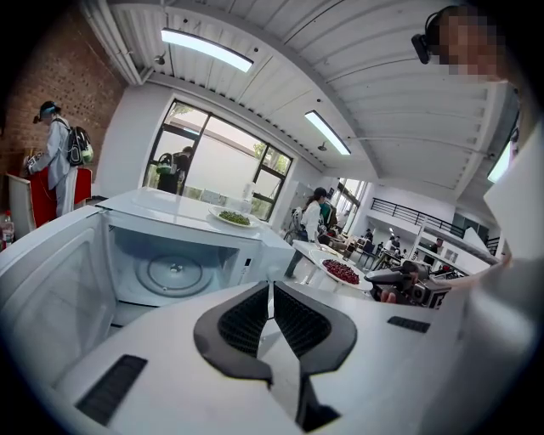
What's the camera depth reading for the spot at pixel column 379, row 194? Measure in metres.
~5.10 m
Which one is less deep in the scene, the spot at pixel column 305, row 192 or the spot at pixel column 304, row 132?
The spot at pixel column 304, row 132
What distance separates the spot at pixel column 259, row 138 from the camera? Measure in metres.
~3.21 m
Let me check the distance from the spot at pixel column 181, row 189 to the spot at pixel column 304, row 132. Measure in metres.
~3.30 m
